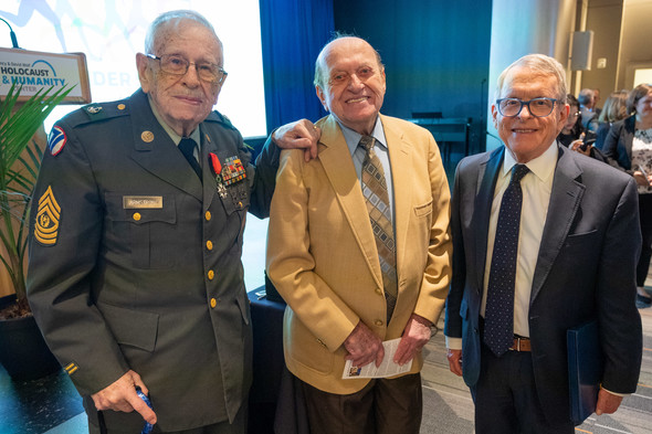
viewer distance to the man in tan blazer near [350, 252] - 1125 mm
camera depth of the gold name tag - 1014 mm
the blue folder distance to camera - 1089 mm
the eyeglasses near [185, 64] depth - 1030 mm
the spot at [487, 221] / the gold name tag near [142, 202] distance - 707 mm
